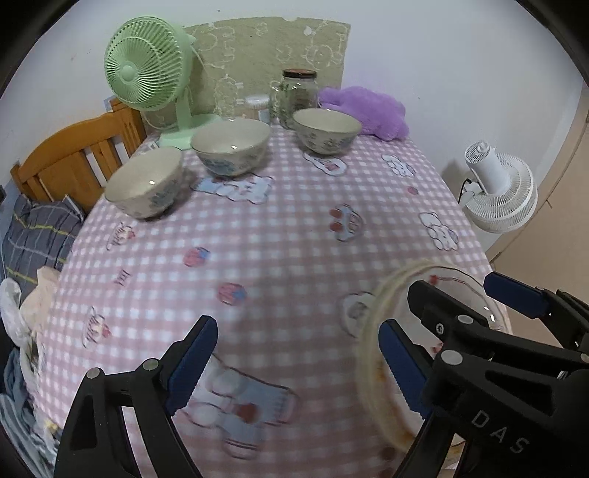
(1) Using depth, how far is point (309,162) from point (328,338) (cm)?
Solution: 29.5 cm
(2) what is distance between point (335,410) and point (159,336)
(Unit: cm)
Solution: 18.9 cm
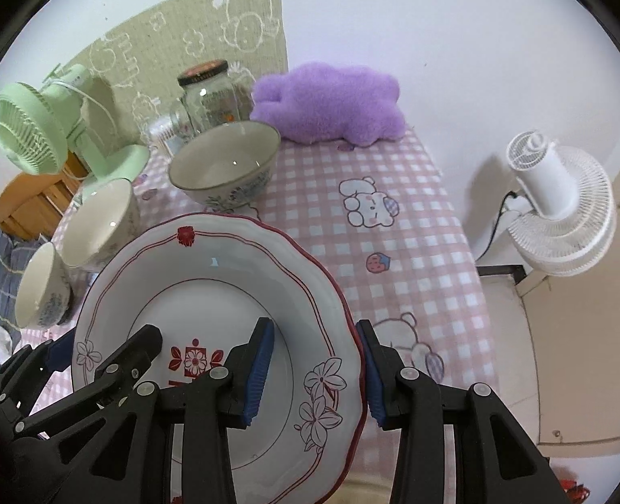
(3) Using depth, how far is point (264,441) from point (273,112) (cm)?
Solution: 36.4 cm
(4) what is distance between point (105,295) and point (247,419)
(Unit: cm)
Solution: 13.0 cm
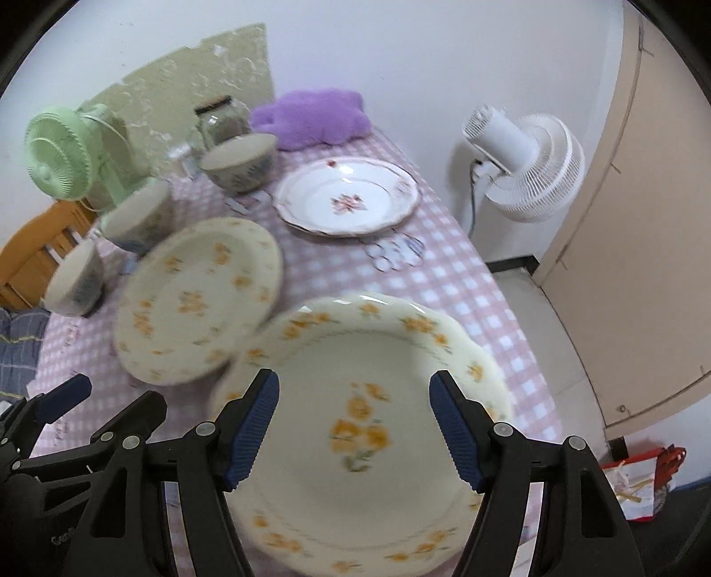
(5) Using depth, how far is point (362,442) from point (357,417) (cm)?
Solution: 1.9 cm
(6) what is distance between point (478,387) and point (330,439)
(Unit: cm)
Solution: 11.5 cm
